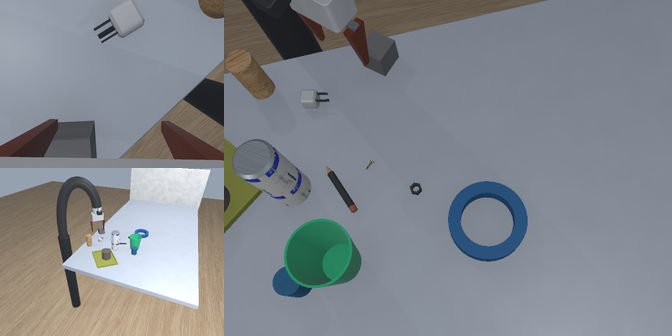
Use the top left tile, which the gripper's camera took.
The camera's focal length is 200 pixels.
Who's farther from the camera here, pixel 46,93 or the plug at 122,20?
Pixel 46,93.
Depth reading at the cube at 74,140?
16.8 cm.
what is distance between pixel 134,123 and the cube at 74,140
7.1 cm.
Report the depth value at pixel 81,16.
19.5 cm.
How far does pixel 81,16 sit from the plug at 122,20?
4.8 cm.
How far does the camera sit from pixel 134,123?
21.2 cm.
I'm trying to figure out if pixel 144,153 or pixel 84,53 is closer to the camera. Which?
Pixel 84,53.
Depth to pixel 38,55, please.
20.1 cm.
